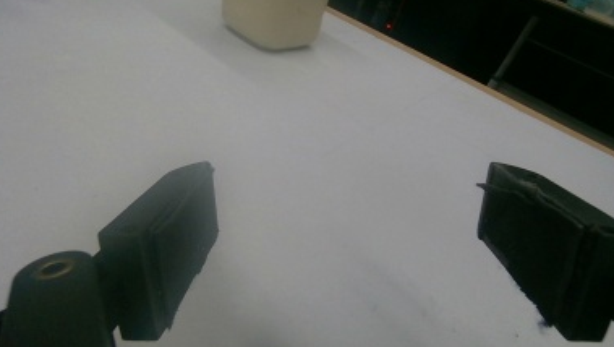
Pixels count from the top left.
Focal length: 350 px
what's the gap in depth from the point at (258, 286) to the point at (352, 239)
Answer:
1.3 inches
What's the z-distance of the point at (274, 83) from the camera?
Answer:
11.4 inches
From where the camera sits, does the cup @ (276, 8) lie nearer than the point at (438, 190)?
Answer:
No
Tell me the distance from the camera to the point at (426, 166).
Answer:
9.9 inches
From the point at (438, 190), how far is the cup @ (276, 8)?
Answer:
8.1 inches
